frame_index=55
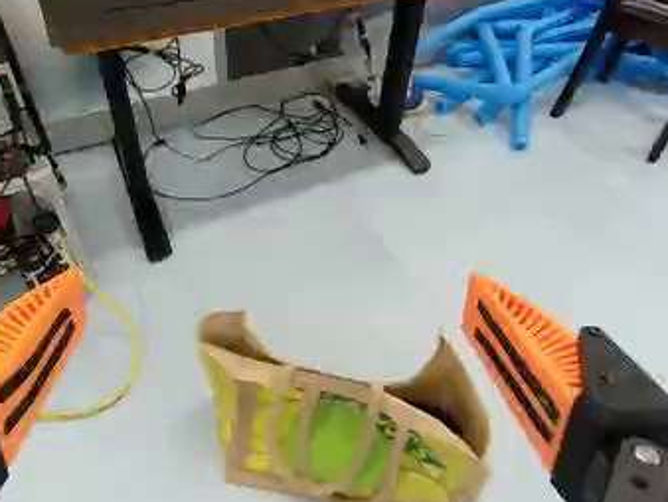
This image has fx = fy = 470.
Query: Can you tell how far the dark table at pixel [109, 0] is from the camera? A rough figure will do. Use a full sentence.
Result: From the lens, the dark table at pixel [109, 0] is about 81 cm away.
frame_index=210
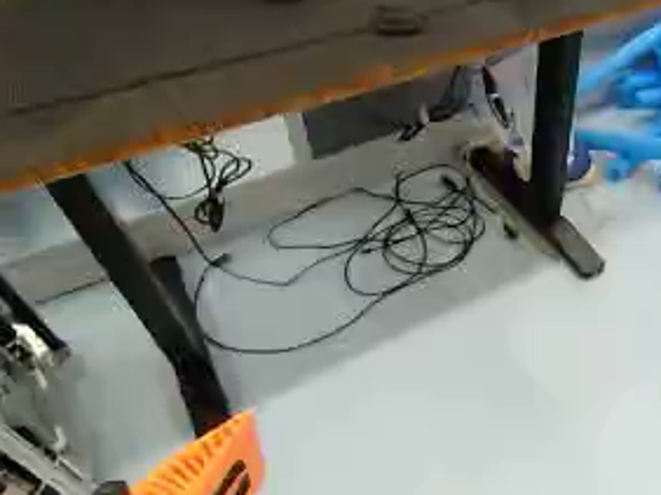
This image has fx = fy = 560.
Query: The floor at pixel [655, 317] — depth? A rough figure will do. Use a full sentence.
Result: The floor at pixel [655, 317] lies at roughly 111 cm from the camera.
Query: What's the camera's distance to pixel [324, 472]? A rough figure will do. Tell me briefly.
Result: Measured from the camera, pixel [324, 472] is 103 cm away.
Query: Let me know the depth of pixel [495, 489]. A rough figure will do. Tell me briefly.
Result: The camera sees pixel [495, 489] at a depth of 92 cm.
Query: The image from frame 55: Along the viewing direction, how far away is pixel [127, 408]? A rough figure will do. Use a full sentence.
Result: Seen from the camera, pixel [127, 408] lies at a depth of 100 cm.
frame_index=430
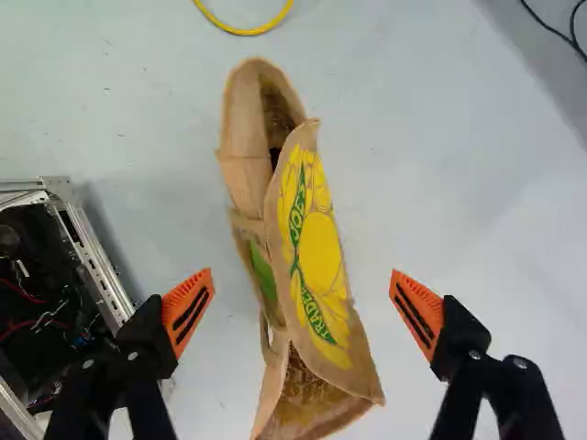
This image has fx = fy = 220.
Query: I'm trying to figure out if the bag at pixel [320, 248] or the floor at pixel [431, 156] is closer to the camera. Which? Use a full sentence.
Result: Of the bag at pixel [320, 248] and the floor at pixel [431, 156], the one in front from the camera's view is the bag.
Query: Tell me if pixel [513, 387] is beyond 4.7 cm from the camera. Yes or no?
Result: Yes.
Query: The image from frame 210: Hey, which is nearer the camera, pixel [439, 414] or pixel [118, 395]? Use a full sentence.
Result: Of pixel [439, 414] and pixel [118, 395], the one in front from the camera's view is pixel [439, 414].
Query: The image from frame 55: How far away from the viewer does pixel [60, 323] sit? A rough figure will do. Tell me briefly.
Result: In camera coordinates, pixel [60, 323] has a depth of 15 cm.
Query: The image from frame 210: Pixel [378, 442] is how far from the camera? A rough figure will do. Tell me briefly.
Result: The range from the camera to pixel [378, 442] is 105 cm.
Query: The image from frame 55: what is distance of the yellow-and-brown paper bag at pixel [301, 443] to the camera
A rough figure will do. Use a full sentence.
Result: From the lens, the yellow-and-brown paper bag at pixel [301, 443] is about 84 cm away.
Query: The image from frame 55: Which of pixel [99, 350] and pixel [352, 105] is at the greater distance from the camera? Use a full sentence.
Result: Ranking pixel [99, 350] and pixel [352, 105] by depth, the farther comes out as pixel [352, 105].
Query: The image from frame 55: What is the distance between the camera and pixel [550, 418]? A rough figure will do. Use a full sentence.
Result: The distance from the camera to pixel [550, 418] comes out to 14 cm.
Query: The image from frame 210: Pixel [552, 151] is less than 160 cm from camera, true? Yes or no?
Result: Yes.
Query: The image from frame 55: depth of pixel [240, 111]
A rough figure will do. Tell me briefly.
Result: The camera is separated from pixel [240, 111] by 177 cm.
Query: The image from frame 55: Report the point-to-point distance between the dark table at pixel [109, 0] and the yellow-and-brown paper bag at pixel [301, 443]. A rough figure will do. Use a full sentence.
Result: The dark table at pixel [109, 0] and the yellow-and-brown paper bag at pixel [301, 443] are 88 cm apart.
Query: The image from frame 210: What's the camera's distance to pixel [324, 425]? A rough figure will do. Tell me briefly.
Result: Pixel [324, 425] appears at a camera distance of 110 cm.
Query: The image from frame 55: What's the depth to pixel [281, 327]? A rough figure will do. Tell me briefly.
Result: Along the camera's viewing axis, pixel [281, 327] is 117 cm out.
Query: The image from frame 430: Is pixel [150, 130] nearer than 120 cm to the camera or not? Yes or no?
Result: Yes.
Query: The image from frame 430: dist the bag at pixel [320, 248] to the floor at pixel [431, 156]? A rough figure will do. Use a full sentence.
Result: A straight line from the bag at pixel [320, 248] to the floor at pixel [431, 156] would be 36 cm long.
